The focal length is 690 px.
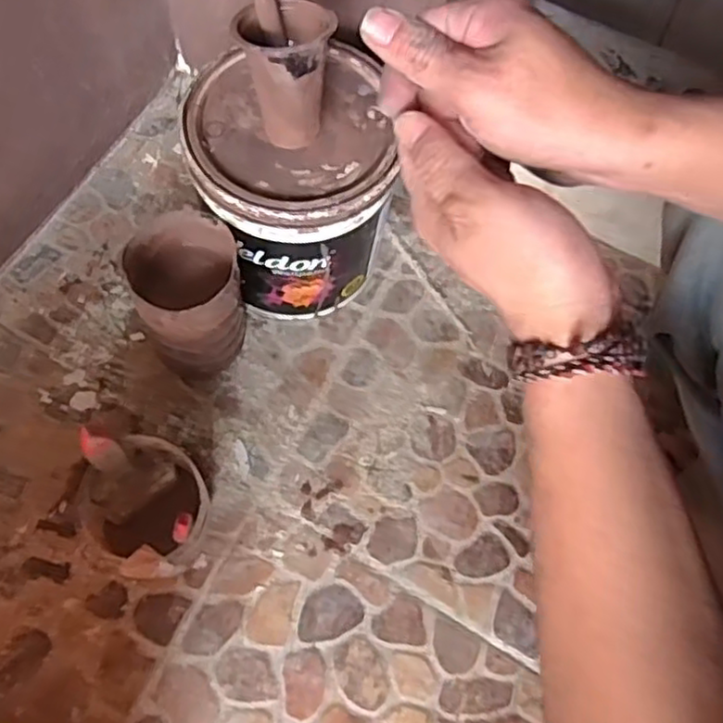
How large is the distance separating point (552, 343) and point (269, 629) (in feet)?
1.336

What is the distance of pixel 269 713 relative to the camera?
571mm

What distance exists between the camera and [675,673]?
0.257m

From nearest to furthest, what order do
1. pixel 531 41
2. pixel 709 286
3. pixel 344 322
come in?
pixel 531 41, pixel 709 286, pixel 344 322

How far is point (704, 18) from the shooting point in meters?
0.837

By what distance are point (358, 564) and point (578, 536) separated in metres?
0.363

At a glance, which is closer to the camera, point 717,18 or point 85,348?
point 85,348

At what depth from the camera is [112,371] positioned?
639mm

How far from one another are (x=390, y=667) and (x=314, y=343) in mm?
269

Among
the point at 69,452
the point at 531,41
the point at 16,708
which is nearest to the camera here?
the point at 531,41

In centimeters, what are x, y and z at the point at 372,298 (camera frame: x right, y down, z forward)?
(0.9, -6.7, 69.1)

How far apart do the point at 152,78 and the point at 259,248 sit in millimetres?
313

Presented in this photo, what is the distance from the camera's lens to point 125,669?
1.863ft

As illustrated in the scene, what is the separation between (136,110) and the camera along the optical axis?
0.736 m

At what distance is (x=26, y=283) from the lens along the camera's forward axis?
66.0 centimetres

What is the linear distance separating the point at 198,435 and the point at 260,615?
15.3cm

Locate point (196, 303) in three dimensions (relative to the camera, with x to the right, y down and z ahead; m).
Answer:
(-0.125, -0.045, 0.515)

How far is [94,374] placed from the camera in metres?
0.636

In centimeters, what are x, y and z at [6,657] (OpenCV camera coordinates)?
(-27.6, 22.2, 56.4)

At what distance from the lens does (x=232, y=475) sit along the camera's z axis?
619 mm

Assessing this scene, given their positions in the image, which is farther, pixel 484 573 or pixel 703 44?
pixel 703 44

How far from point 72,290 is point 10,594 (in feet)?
0.876
